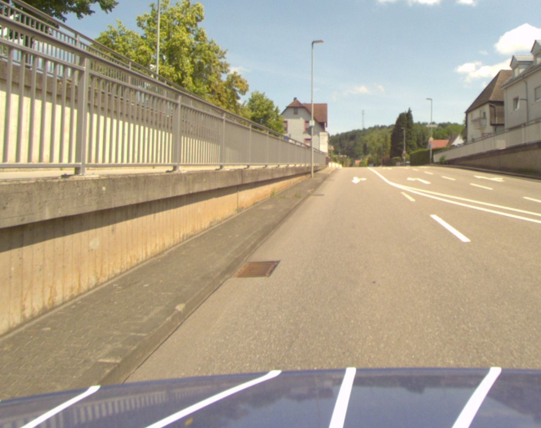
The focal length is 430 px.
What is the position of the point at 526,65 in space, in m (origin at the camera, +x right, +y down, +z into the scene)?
(24.22, -13.90, 35.36)

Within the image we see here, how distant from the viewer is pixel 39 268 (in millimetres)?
4278

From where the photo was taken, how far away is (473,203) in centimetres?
1238

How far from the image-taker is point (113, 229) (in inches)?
210

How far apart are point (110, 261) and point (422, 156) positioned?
66628 mm

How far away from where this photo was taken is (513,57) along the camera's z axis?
3649cm

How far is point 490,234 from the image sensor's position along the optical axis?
7.74 meters

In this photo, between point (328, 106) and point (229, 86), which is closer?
point (229, 86)

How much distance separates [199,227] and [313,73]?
19.1m

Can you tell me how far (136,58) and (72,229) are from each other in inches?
883

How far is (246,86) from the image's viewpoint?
35149 mm

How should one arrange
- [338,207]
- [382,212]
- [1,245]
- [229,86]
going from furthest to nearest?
[229,86] > [338,207] > [382,212] > [1,245]

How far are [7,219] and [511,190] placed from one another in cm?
1588

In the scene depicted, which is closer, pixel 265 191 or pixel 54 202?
pixel 54 202

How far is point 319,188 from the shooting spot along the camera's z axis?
65.9 feet

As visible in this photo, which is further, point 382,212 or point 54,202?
point 382,212

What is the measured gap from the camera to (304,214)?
12.0m

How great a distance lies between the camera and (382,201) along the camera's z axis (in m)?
14.2

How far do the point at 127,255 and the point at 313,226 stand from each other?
512 cm

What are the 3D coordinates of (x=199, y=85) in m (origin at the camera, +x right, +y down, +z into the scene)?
(-4.31, -8.20, 27.71)

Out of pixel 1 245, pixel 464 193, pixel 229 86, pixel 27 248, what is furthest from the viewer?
pixel 229 86

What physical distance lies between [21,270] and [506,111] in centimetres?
4482

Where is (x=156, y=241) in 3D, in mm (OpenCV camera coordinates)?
(-1484, 336, 6413)
